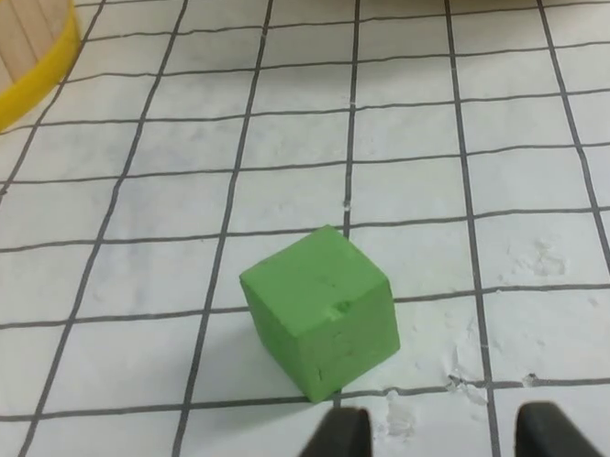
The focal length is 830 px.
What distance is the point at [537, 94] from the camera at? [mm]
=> 342 millimetres
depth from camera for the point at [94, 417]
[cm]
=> 25.5 centimetres
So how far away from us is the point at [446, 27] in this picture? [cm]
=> 39.2 centimetres
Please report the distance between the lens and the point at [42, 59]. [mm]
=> 386 millimetres
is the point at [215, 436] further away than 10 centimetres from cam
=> Yes
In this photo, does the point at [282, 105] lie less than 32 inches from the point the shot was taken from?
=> Yes
